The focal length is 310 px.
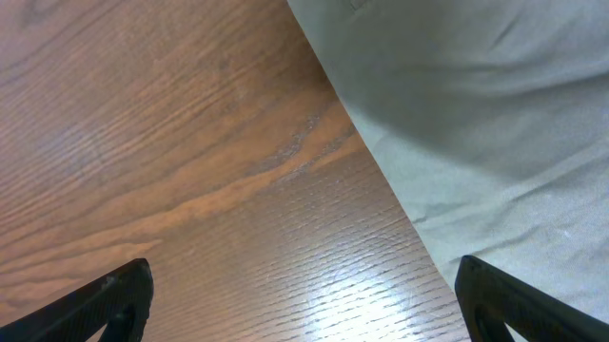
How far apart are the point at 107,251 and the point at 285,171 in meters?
0.183

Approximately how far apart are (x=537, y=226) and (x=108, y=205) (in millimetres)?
310

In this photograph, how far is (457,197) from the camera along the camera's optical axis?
17.1 centimetres

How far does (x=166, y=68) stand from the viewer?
0.789 ft

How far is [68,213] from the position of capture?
11.04 inches

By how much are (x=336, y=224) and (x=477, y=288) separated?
4.83 inches

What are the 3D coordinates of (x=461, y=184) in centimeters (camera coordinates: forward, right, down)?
(16.9, 8.8, 0.8)

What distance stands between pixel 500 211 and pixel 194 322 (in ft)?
0.756

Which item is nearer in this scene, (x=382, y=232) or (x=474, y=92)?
(x=474, y=92)

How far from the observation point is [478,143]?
0.164 metres

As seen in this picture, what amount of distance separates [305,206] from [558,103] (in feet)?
0.490

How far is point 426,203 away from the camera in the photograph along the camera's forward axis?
17.8 cm

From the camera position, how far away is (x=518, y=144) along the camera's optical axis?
158mm

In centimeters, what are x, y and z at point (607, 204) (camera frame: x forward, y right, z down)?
(14.9, 14.9, 1.7)

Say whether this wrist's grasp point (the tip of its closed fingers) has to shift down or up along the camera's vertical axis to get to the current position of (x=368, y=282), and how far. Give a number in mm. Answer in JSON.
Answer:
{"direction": "down", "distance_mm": 39}

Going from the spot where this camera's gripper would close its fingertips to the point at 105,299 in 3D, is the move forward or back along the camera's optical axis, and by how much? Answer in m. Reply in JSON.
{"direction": "back", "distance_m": 0.017}

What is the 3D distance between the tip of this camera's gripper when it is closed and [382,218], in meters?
0.114

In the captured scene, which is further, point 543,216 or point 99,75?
point 99,75

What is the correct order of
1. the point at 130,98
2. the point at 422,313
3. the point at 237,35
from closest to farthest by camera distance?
the point at 422,313 → the point at 237,35 → the point at 130,98

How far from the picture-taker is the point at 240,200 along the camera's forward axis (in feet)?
0.743

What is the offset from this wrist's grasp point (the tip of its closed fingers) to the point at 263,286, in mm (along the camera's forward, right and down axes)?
(129, -28, 50)

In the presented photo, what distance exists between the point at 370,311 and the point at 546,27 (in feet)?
0.610

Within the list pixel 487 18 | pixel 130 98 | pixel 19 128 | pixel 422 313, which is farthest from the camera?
pixel 19 128

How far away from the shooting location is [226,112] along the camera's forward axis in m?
0.226

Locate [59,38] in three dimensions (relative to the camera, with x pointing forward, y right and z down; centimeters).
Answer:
(27.3, -21.6, -11.7)

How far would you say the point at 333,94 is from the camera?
202 millimetres
